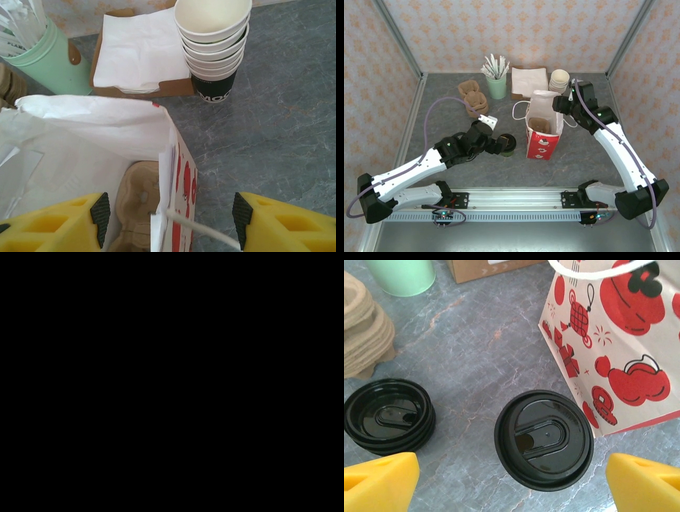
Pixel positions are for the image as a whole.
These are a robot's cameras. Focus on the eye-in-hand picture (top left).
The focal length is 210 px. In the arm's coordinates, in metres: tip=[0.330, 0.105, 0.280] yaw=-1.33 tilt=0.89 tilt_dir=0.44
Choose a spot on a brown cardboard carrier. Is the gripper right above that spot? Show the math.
Brown cardboard carrier: pixel (139, 197)
Where the gripper would land: (209, 210)
Error right in the image ≈ -0.110 m
Error up in the image ≈ 0.021 m
Image right, in the arm's axes = (cos(yaw), sin(yaw)) = (cos(-1.33), sin(-1.33)) = (0.238, -0.971)
Image up, in the arm's axes = (-sin(yaw), cos(yaw)) = (0.971, 0.238)
Move = error right × image right + error up × image up = -0.110 × (0.238, -0.971) + 0.021 × (0.971, 0.238) = (-0.006, 0.112) m
New position = tip + move = (0.330, 0.105) + (-0.006, 0.112) = (0.324, 0.217) m
Length of the move = √((-0.006)² + 0.112²) = 0.112 m
Lined up (within 0.02 m)? 0.112 ≥ 0.02, so no
